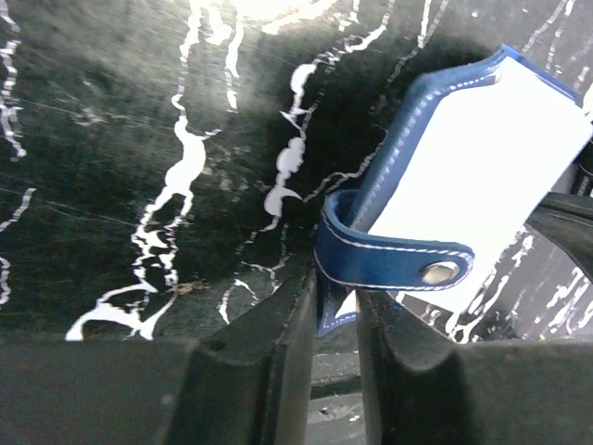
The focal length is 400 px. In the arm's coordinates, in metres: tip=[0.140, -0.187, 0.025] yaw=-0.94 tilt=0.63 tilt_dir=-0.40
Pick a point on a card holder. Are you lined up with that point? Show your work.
Card holder: at (490, 130)
Spot straight below the gripper: (311, 250)
Offset right in the picture ≈ 0.039 m
Offset up in the picture ≈ 0.056 m
Picture right, in the arm's axes = (cos(yaw), sin(yaw)) = (cos(-0.94), sin(-0.94)) = (0.590, -0.808)
Picture up, in the arm's axes = (-sin(yaw), cos(yaw)) = (0.808, 0.590)
Move = offset right × picture right + offset up × picture up = 0.039 × (0.590, -0.808) + 0.056 × (0.808, 0.590) = (0.068, 0.002) m
Target = tip + move = (0.140, -0.187) + (0.068, 0.002) = (0.208, -0.185) m
Distance to move = √(0.068² + 0.002²) = 0.068 m
Lined up (within 0.02 m)? 0.068 ≥ 0.02, so no
